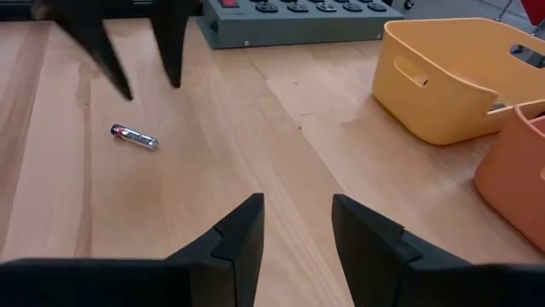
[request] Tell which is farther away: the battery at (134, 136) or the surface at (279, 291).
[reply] The battery at (134, 136).
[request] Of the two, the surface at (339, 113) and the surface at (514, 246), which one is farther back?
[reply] The surface at (339, 113).
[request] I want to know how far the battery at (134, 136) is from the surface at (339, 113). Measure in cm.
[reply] 21 cm.
